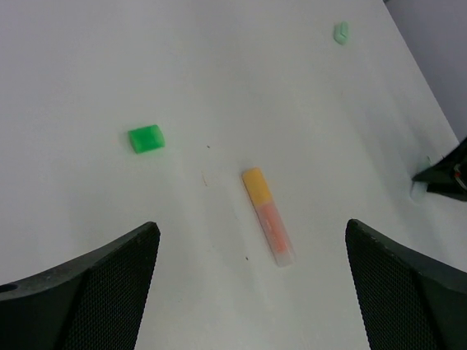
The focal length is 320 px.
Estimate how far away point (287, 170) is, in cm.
42.4
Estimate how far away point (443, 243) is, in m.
0.518
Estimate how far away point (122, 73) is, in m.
0.366
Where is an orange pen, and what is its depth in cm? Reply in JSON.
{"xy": [253, 178], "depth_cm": 37.6}
